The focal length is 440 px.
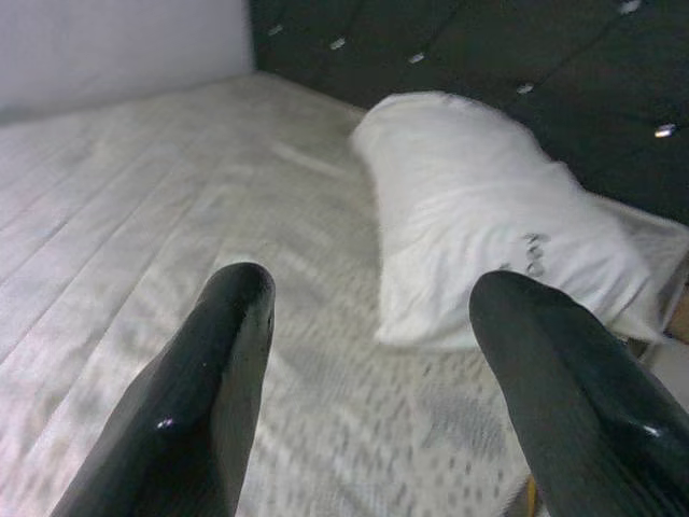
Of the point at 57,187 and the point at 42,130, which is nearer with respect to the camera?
the point at 57,187

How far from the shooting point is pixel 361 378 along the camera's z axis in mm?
532

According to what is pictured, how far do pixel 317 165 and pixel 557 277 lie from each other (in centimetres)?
59.7

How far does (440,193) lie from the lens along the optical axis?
0.631 metres

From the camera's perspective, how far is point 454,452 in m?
0.461

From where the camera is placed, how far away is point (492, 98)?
1003 millimetres

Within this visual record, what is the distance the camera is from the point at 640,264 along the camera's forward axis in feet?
1.865

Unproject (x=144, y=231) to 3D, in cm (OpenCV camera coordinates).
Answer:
(-35.7, -4.9, 76.5)

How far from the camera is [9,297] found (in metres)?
0.622

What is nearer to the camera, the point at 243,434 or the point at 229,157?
the point at 243,434

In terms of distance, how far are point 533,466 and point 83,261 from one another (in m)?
0.764

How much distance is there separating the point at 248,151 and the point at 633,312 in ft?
2.743

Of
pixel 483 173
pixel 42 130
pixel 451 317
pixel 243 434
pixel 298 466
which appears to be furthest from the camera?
pixel 42 130

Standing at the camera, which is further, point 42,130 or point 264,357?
point 42,130

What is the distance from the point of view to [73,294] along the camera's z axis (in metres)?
0.632

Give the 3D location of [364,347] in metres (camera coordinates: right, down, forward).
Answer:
(0.020, 0.115, 0.572)

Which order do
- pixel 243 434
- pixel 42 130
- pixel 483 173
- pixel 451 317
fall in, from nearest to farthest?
1. pixel 243 434
2. pixel 451 317
3. pixel 483 173
4. pixel 42 130

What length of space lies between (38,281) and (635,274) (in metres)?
0.837

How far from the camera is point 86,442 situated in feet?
1.500

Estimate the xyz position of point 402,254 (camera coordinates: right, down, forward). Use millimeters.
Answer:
(72, -6, 599)

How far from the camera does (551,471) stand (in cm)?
7.5

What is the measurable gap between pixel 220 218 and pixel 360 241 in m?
0.263

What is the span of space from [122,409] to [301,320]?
21.49 inches
